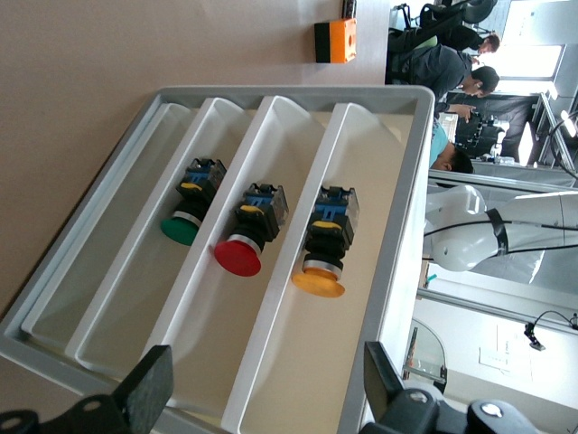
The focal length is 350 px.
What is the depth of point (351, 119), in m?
0.288
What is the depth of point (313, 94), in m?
0.301
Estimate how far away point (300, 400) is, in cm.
21.8
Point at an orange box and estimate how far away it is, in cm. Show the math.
Location: (334, 35)
Edge pixels: (315, 40), (355, 40)
Span in pixels = 355 - 315 = 40 px
True span ~ 8.4 cm
Depth = focal length * true span / span in pixels = 350 * 8.4 / 40 = 73.5 cm
